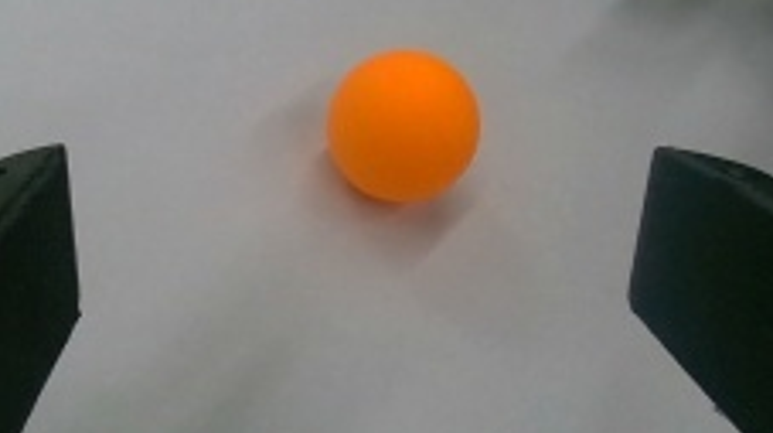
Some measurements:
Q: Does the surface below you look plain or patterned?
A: Plain, with soft shadows
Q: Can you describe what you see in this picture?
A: An orange ball sits on a plain, pale grey surface between the two dark fingers of an open gripper.
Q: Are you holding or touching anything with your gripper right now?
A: No, my gripper is open and isn't holding anything.
Q: How wide do my fingers need to spread to hold the ball at (403, 124)? Answer in cm.
A: 3.8 cm.
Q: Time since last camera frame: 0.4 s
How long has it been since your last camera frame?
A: 0.4 seconds
Q: please estimate depth for the ball at (403, 124)
Answer in cm.
A: 18.2 cm.
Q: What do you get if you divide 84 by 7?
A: 84 divided by 7 is 12.
